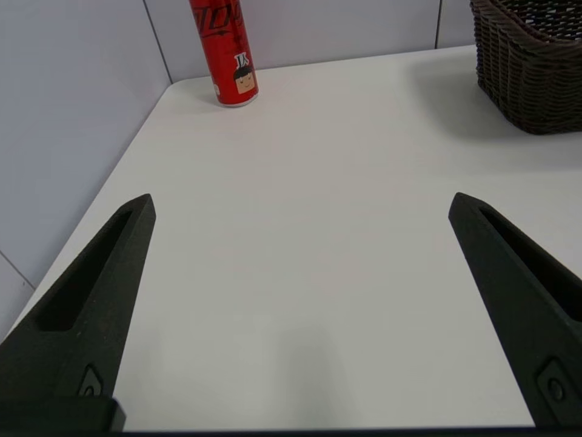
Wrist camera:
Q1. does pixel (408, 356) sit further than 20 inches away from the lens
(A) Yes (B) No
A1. (B)

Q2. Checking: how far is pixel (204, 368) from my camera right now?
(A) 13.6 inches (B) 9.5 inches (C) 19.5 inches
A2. (B)

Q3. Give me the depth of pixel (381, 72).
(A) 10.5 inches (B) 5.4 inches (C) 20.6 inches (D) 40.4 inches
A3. (C)

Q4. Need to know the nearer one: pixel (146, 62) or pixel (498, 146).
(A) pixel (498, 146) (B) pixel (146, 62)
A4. (A)

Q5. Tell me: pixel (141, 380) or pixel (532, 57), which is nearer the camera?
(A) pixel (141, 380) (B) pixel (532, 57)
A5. (A)

